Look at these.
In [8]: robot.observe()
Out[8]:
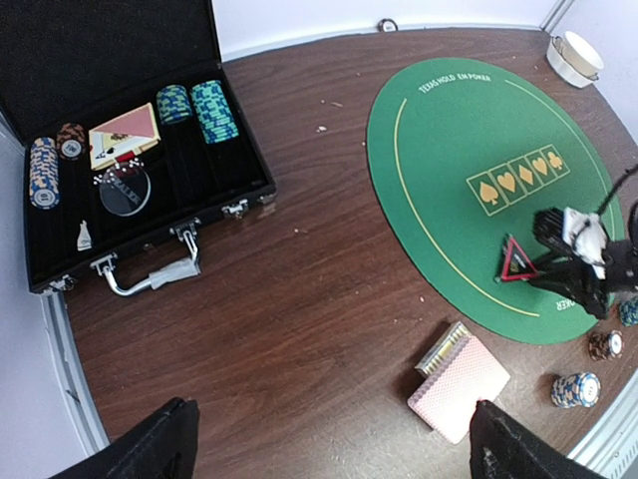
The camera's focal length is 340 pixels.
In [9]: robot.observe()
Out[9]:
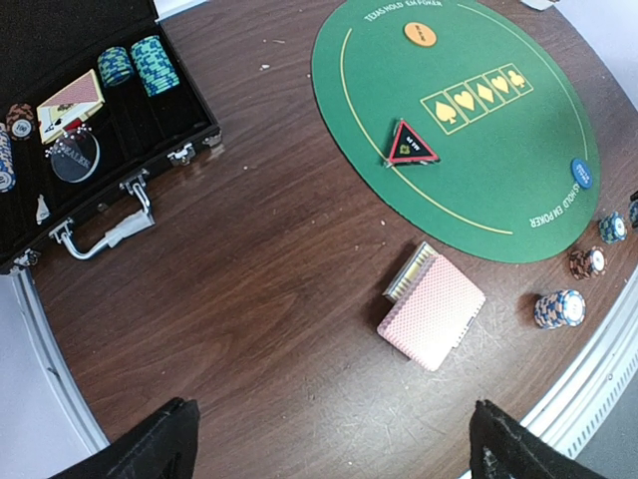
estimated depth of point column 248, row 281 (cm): 31.1
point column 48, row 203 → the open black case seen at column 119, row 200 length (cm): 9.6
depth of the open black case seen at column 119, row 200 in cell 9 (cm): 30.3
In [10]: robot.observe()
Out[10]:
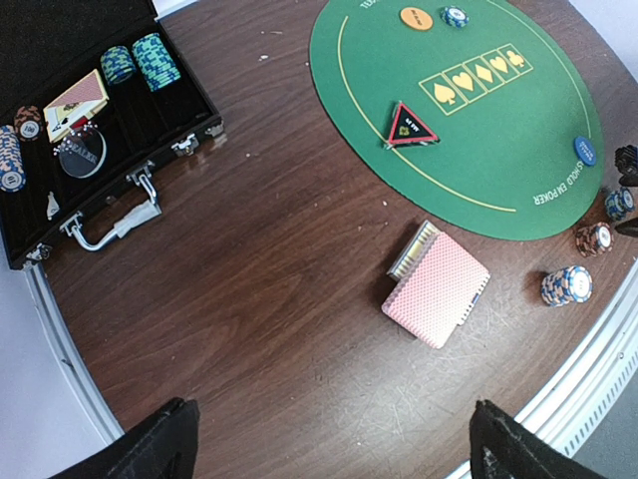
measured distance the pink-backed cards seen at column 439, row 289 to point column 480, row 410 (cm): 21.6
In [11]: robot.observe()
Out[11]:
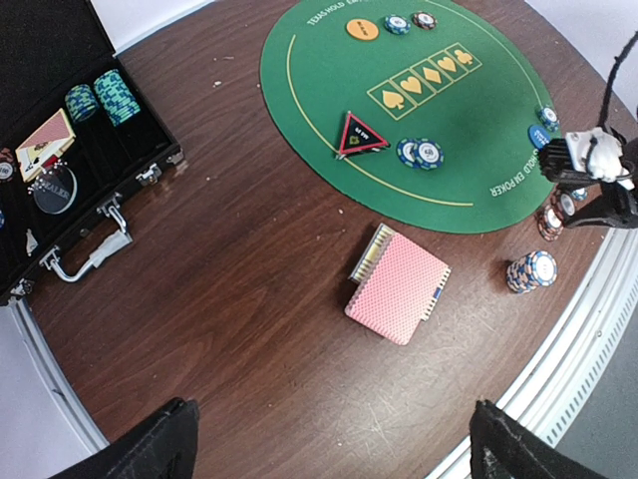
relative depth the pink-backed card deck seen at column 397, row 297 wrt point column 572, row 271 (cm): -7.5
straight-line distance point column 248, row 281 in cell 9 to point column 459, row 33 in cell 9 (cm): 48.2
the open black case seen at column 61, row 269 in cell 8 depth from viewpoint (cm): 27.1
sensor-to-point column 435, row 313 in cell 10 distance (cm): 29.0
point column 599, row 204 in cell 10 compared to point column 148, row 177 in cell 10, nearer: point column 148, row 177 in cell 10
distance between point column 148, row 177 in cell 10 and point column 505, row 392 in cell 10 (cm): 44.8
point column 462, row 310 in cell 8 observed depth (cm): 34.8
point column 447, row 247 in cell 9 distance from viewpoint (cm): 34.7
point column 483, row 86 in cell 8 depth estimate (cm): 47.9
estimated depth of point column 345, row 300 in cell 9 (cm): 32.0
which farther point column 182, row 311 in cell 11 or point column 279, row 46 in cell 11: point column 279, row 46 in cell 11
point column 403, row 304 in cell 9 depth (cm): 29.1
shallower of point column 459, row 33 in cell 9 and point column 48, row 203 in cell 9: point column 48, row 203 in cell 9
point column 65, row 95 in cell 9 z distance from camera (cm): 29.3
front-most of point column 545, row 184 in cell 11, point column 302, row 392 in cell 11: point column 302, row 392 in cell 11
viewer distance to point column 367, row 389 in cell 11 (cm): 32.1
